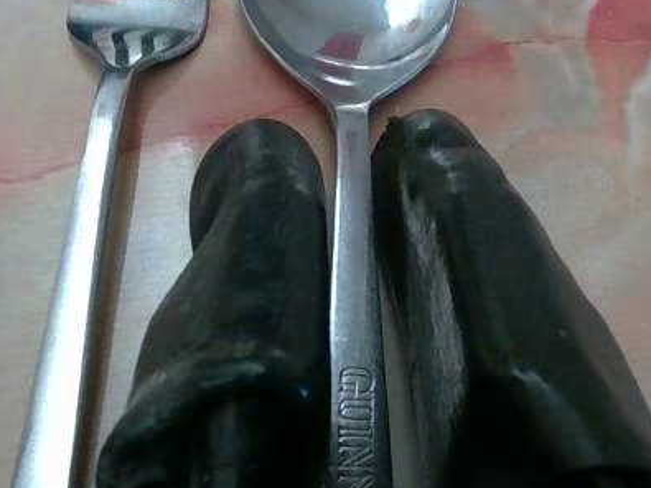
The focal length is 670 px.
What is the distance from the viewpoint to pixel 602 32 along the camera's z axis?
13.7 cm

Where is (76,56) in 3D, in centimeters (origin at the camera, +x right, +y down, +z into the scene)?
(-4.1, -3.1, 11.0)

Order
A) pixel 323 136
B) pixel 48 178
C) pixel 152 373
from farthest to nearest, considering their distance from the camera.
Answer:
1. pixel 323 136
2. pixel 48 178
3. pixel 152 373

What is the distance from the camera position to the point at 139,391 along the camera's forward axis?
7.1 centimetres

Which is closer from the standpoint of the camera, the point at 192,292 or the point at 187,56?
the point at 192,292

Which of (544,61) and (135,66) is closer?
(135,66)

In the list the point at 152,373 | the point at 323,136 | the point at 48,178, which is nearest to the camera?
the point at 152,373

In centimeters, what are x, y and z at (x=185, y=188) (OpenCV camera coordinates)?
(-2.1, -0.8, 10.1)

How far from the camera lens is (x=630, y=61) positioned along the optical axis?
0.134 metres

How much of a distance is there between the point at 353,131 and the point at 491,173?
35 mm

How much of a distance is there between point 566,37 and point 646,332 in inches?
2.55

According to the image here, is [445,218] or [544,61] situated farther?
[544,61]

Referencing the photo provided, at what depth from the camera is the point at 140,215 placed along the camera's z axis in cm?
9.8

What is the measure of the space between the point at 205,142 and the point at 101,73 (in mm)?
20

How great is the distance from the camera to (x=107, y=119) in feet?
0.331

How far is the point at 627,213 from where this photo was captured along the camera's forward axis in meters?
0.113

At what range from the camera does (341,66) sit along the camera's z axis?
0.124 meters

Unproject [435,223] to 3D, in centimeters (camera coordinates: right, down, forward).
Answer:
(1.3, -0.2, 7.8)

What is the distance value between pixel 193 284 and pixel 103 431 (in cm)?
2.1

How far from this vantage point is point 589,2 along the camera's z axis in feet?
0.465

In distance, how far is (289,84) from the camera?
122 millimetres

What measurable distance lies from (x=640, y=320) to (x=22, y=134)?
0.326 feet
